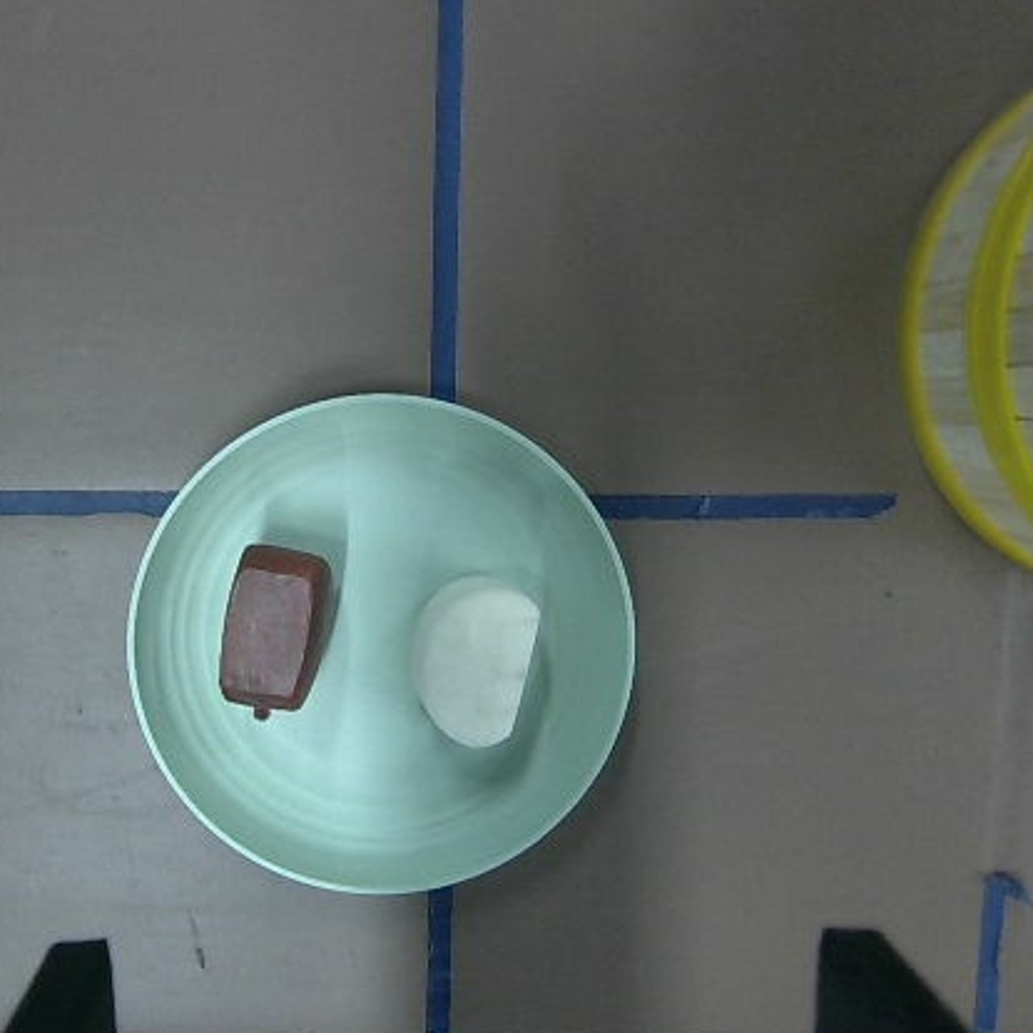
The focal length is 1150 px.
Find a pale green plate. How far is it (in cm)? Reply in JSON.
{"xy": [342, 792], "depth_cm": 47.9}
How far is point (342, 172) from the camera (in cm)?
45.2
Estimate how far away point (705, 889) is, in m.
0.49
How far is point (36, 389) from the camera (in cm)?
46.1
